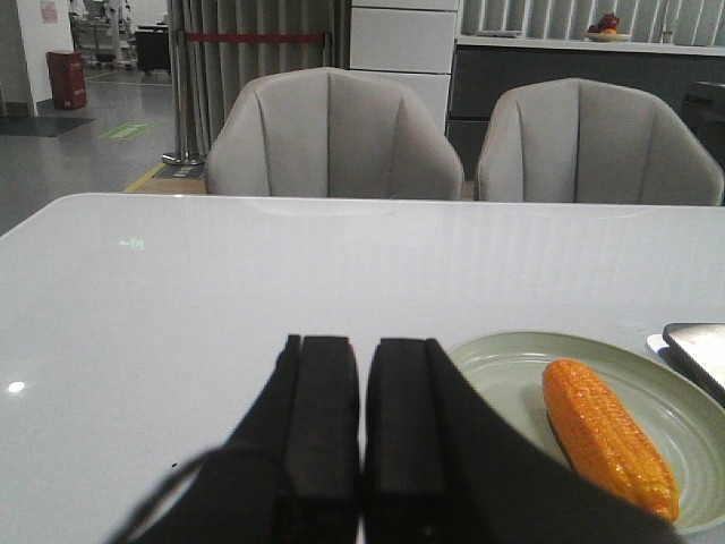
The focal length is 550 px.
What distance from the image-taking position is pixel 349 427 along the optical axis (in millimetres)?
85

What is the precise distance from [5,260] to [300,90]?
2.159 feet

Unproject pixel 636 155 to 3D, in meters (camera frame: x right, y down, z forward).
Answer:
(0.563, -0.188, 1.156)

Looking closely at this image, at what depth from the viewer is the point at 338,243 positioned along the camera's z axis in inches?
27.79

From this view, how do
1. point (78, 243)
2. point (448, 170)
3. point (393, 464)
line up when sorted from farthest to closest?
point (448, 170)
point (78, 243)
point (393, 464)

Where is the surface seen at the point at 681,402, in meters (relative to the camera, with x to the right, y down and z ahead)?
(0.222, 0.109, 0.391)

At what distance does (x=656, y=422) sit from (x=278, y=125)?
2.884 feet

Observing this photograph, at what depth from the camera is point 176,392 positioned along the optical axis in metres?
0.417

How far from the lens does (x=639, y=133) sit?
115.2 centimetres

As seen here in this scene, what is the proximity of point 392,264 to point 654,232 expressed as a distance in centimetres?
40.1

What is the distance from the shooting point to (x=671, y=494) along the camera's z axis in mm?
288

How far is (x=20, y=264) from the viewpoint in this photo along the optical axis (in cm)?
61.1

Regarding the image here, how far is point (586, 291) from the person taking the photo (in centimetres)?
60.4

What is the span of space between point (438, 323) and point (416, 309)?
3.1 cm

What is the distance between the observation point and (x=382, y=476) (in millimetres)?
77

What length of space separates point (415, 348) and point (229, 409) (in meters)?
0.326

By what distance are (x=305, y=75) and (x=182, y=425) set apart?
2.915 feet

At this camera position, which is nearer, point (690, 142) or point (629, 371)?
point (629, 371)

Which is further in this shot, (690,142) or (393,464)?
(690,142)

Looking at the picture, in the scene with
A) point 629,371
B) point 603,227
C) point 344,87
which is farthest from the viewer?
point 344,87

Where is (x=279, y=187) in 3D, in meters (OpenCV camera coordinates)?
(-0.169, -0.119, 1.112)

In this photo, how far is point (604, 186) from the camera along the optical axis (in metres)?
1.182

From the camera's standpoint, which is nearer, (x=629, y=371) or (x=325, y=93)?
(x=629, y=371)
